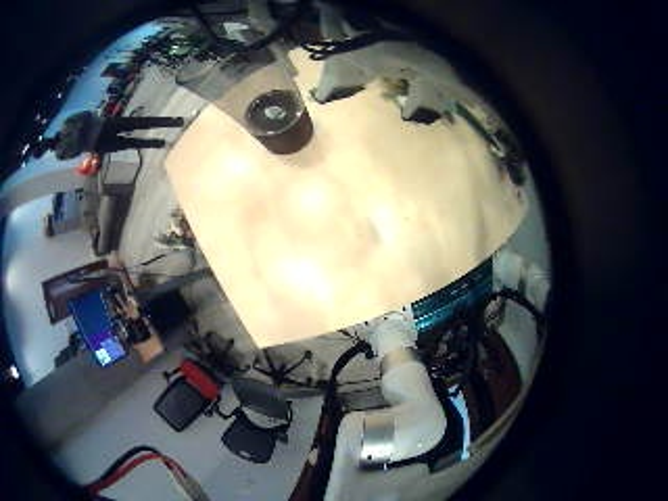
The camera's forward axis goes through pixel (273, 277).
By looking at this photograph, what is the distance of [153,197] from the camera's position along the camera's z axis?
4.970 ft

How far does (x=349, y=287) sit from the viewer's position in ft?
1.058

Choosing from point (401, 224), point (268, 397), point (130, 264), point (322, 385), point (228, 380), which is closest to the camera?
point (401, 224)

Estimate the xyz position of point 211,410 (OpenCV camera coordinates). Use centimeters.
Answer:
(-65.7, 143.9, 129.2)

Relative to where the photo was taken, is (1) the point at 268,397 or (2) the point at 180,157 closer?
(2) the point at 180,157

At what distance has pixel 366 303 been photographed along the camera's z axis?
1.040 feet

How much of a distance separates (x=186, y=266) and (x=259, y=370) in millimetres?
1318

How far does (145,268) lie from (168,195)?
1.148m

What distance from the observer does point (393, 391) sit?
0.180 metres

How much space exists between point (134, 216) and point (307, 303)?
9.272 ft

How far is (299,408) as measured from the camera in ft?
4.233

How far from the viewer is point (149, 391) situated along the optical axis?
1.289 m

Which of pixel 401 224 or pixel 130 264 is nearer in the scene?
pixel 401 224

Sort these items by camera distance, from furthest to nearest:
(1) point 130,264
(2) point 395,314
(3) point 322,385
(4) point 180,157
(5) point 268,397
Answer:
1. (1) point 130,264
2. (3) point 322,385
3. (5) point 268,397
4. (4) point 180,157
5. (2) point 395,314

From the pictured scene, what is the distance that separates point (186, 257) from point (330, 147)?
62.59 inches

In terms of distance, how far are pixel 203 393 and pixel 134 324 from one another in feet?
3.880

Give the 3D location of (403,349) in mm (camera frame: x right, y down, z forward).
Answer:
(258, 142, 230)

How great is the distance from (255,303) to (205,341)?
1.679m

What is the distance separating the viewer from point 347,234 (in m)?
0.293

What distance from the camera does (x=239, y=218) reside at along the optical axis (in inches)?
14.75

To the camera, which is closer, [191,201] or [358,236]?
[358,236]

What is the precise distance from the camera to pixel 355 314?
13.15 inches

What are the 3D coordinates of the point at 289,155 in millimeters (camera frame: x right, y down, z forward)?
(36, -265, 283)
